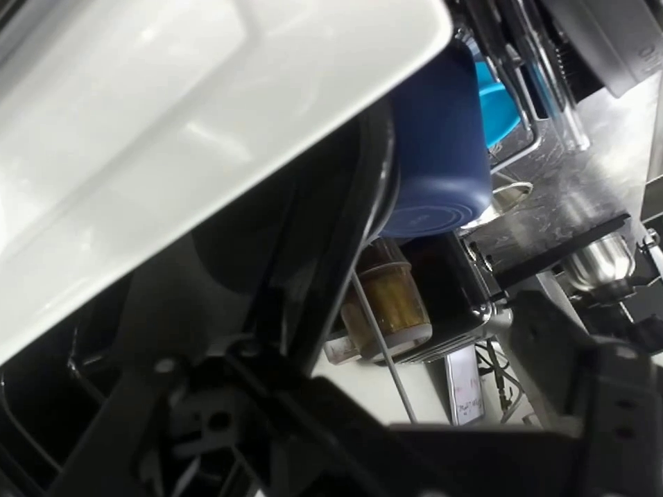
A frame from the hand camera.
What's the range from the camera to the point at x=80, y=126? A rough figure will do. Don't use digits.
Fifteen centimetres.
Range to the point at x=20, y=210? A rough figure will do. Don't use digits.
Sixteen centimetres.
Find the distance between the point at x=571, y=75 and the camera. A rough figure will do. Don't use digits.
Nineteen centimetres.
Which of the point at x=125, y=114 and the point at x=348, y=381 is the camera farther from?
The point at x=348, y=381.
What is the distance between the camera and the point at x=644, y=450? A rough figure will do. Don't use digits.
Eight centimetres.
Find the depth of the point at x=456, y=457. A rough figure will do. Don't use digits.
Nine centimetres.
